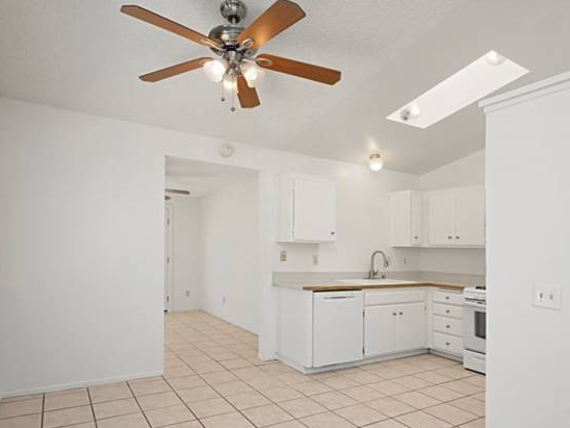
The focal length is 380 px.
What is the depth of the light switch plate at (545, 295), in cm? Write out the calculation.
Endpoints: (533, 296), (561, 296)
Actual size: about 14.1 cm
Size in the image = 561 - 533 = 28 px
Depth = focal length * actual size / size in the image = 380 * 14.1 / 28 = 191.4 cm
